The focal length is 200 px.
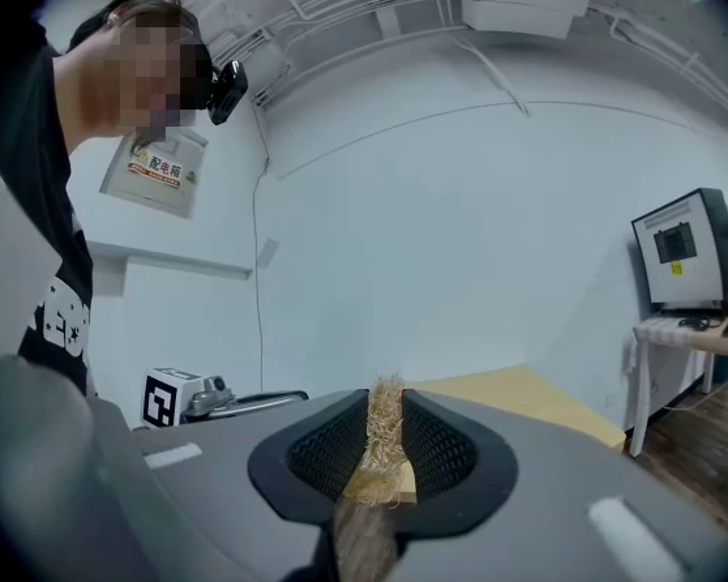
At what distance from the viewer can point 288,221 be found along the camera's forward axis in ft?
3.903

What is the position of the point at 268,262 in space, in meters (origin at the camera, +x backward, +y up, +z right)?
(-1.214, 0.180, -0.620)

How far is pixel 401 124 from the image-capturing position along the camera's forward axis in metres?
0.955

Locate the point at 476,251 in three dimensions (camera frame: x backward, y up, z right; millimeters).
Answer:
(-796, 183, 508)

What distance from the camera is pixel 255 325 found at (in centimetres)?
108.8

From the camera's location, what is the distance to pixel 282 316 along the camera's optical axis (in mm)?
1161

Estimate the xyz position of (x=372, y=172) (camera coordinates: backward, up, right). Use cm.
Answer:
(-100.1, 65.8, 3.7)

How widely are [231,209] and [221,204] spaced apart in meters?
0.073

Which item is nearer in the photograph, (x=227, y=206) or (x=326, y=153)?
(x=227, y=206)

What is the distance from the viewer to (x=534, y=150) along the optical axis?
68.3cm

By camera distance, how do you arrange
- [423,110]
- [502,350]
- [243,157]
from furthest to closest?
[243,157], [423,110], [502,350]

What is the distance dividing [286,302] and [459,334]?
969 mm

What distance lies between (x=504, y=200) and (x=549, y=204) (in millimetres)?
243

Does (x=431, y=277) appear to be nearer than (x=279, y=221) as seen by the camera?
Yes

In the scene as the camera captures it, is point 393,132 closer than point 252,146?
Yes

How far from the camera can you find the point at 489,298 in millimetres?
766

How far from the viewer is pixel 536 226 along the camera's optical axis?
2.268 ft

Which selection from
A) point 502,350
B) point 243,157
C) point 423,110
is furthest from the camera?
point 243,157

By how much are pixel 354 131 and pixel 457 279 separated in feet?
3.663

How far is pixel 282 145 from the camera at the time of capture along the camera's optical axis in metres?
1.273

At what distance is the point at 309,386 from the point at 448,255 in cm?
102.8

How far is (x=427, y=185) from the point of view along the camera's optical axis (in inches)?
35.09

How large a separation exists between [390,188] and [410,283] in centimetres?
51.6
